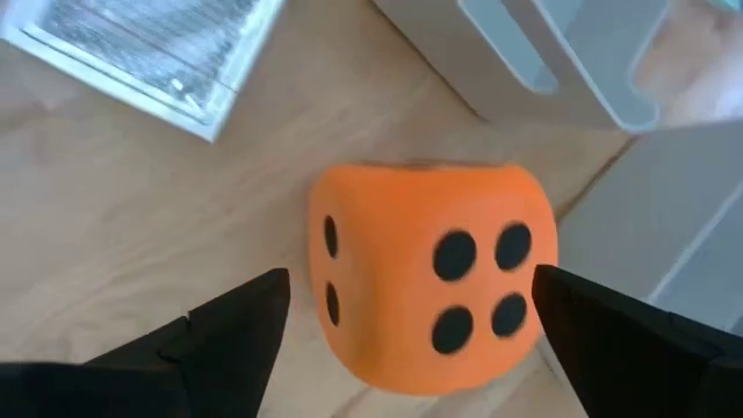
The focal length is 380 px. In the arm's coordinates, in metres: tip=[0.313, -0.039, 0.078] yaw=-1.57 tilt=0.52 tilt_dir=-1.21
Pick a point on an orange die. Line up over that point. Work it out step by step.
Orange die: pixel (430, 272)
Where the gripper would land: (405, 276)
Gap right in the picture: about 0.008 m
Gap up in the picture: about 0.000 m
Picture right, in the arm's axes = (cos(yaw), sin(yaw)) = (cos(-1.57), sin(-1.57)) = (0.001, -1.000)
Picture up, in the arm's axes = (-sin(yaw), cos(yaw)) = (1.000, 0.001)
Move = gap right * picture right + gap up * picture up = 0.008 * (0.001, -1.000) + 0.000 * (1.000, 0.001) = (0.000, -0.008) m
New position = tip + move = (0.313, -0.039) + (0.000, -0.008) = (0.313, -0.047) m
Length of the move = sqrt(0.000^2 + (-0.008)^2) = 0.008 m
Lined up to begin with (within 0.02 m)? 0.008 < 0.02, so yes
